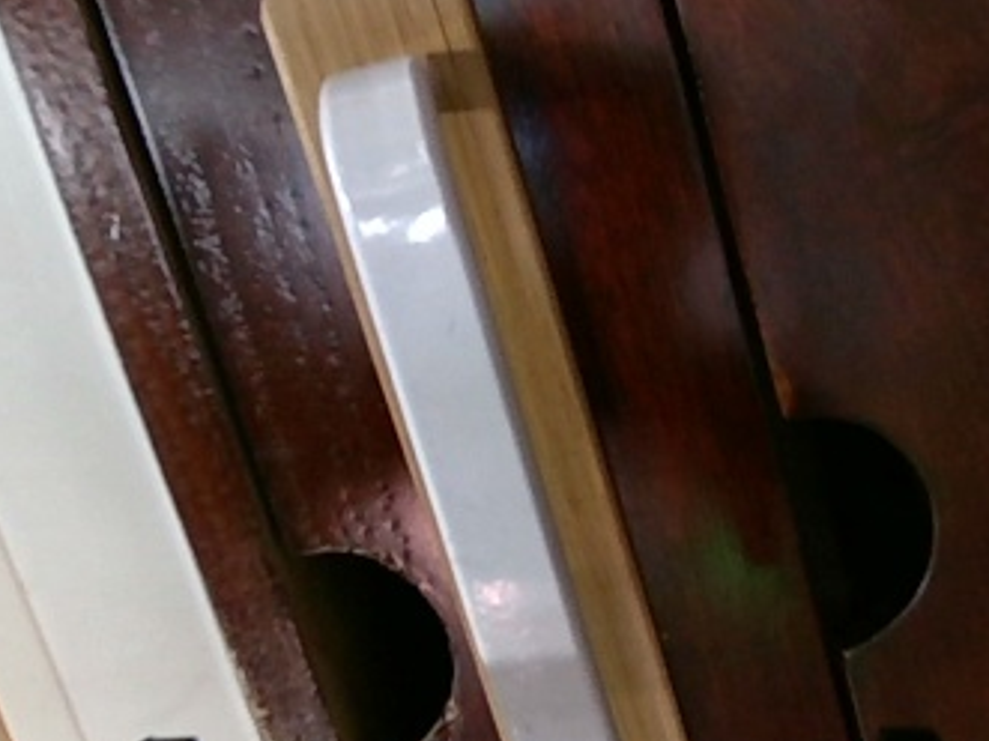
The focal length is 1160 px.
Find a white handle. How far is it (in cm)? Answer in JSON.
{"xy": [416, 270], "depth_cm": 14.3}
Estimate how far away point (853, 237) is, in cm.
17.7
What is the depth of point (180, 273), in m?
0.176
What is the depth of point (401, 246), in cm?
14.3
